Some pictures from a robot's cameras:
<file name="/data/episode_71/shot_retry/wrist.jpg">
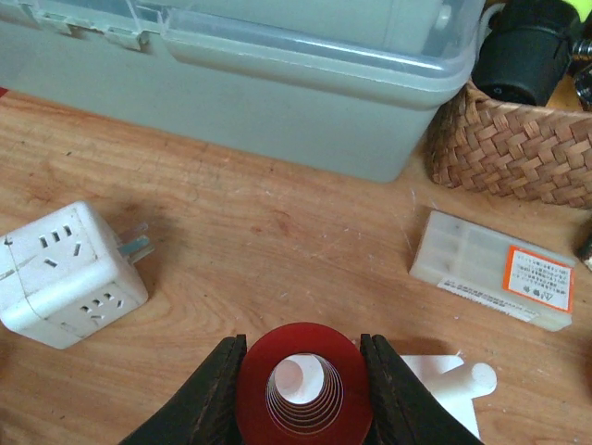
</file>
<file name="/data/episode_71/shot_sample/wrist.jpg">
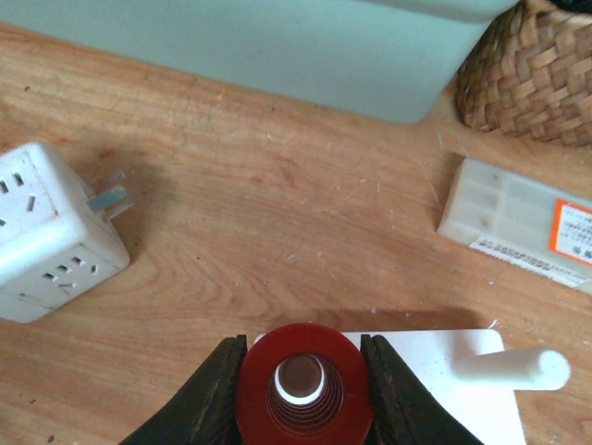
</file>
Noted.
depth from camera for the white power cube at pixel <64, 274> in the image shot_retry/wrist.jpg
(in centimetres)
18.2 cm
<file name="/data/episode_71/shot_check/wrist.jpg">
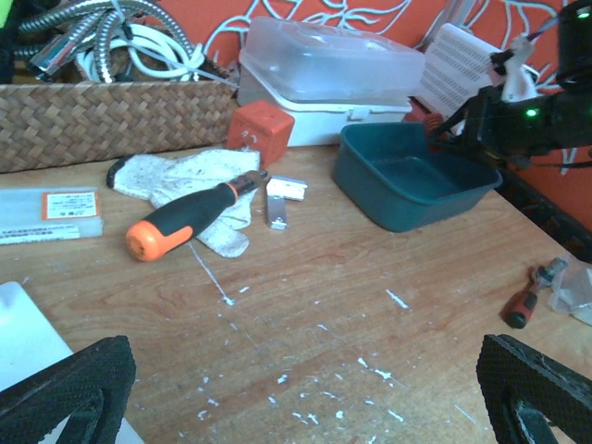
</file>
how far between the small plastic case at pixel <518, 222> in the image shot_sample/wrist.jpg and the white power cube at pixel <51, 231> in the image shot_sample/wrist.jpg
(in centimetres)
22.6 cm
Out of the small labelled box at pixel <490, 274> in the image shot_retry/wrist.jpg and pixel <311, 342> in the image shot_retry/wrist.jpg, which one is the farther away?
the small labelled box at pixel <490, 274> in the image shot_retry/wrist.jpg
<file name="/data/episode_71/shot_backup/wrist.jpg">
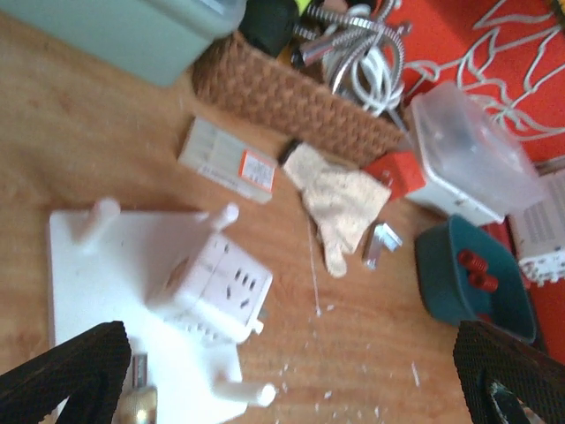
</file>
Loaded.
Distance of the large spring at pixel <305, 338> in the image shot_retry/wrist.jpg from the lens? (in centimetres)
8.6 cm
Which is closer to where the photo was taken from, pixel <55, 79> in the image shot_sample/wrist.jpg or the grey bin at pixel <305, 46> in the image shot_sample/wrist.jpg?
the grey bin at pixel <305, 46> in the image shot_sample/wrist.jpg
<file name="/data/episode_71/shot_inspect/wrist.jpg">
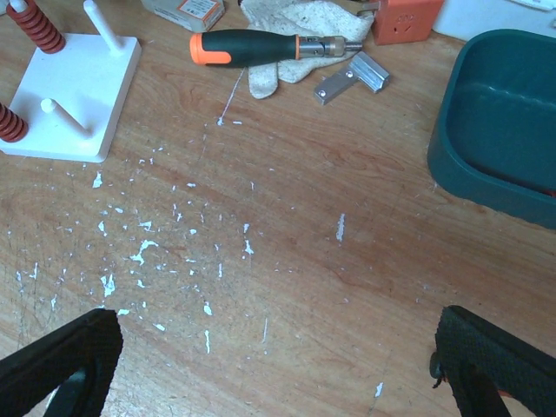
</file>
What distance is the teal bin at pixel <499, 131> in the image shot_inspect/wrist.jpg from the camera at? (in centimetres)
34.4 cm
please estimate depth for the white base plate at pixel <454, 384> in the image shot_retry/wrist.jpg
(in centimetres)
15.5 cm
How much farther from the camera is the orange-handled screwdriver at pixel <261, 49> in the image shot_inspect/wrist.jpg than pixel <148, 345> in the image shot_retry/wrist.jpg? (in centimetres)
13.9 cm
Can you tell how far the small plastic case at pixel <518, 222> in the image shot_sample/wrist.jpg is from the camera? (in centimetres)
19.6 cm
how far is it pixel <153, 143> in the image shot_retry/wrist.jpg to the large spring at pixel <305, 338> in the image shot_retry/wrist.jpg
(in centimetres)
26.8 cm
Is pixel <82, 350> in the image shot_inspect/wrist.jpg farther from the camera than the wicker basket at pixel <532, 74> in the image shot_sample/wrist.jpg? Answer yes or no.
no
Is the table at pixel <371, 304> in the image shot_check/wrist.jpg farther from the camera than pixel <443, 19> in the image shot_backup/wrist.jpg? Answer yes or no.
no
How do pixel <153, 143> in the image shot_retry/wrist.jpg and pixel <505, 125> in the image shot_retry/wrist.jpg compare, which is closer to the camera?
pixel <505, 125> in the image shot_retry/wrist.jpg
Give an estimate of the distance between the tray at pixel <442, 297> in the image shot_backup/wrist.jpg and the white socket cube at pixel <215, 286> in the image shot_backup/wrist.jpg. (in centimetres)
36.1 cm
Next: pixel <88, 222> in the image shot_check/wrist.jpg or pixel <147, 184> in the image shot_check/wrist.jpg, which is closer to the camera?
pixel <88, 222> in the image shot_check/wrist.jpg
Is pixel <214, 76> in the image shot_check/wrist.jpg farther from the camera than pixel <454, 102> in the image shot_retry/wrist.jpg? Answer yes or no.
yes
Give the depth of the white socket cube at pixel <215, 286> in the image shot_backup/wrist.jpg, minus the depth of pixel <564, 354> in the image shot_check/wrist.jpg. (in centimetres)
-17.4 cm
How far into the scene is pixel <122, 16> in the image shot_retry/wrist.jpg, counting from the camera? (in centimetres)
20.1 cm
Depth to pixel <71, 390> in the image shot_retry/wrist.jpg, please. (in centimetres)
20.6 cm
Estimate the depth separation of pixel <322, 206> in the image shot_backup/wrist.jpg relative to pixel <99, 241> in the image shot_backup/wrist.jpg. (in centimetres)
17.6 cm
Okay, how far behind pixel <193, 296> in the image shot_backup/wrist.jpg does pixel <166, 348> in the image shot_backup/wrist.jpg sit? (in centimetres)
3.4 cm
